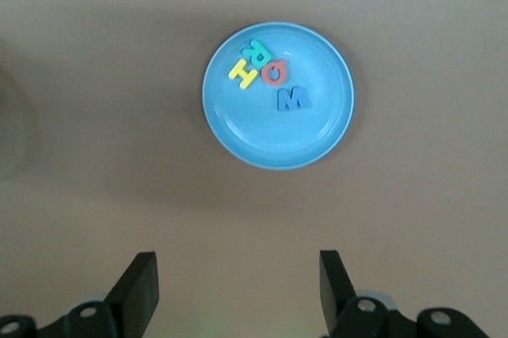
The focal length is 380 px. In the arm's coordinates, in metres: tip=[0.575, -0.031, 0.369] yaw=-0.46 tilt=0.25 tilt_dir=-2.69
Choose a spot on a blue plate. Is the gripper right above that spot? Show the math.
Blue plate: pixel (277, 86)
Going straight down, the gripper lands at: (295, 86)
Gap right in the picture ≈ -0.024 m
Gap up in the picture ≈ -0.002 m
Picture right, in the arm's axes = (cos(yaw), sin(yaw)) = (cos(-0.46), sin(-0.46)) = (0.896, -0.444)
Picture up, in the arm's axes = (-sin(yaw), cos(yaw)) = (0.444, 0.896)
Move = gap right × picture right + gap up × picture up = -0.024 × (0.896, -0.444) + (-0.002) × (0.444, 0.896) = (-0.022, 0.009) m
Target = tip + move = (0.575, -0.031) + (-0.022, 0.009) = (0.553, -0.022) m
Distance to move = √((-0.022)² + 0.009²) = 0.024 m
Lined up (within 0.02 m)? 0.024 ≥ 0.02, so no
